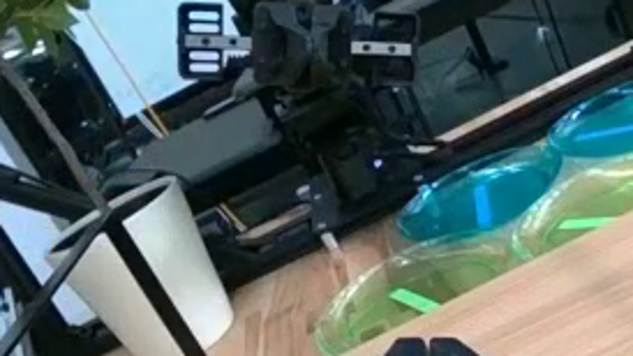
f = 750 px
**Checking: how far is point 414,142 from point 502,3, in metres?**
About 0.378 metres

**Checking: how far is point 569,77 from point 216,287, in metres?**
About 0.459 metres

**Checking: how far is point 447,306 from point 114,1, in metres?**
About 3.152 metres

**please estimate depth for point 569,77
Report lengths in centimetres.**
About 84.3 centimetres

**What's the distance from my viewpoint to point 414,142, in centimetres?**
About 78.7 centimetres

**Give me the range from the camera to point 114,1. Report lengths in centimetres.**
About 332.4 centimetres

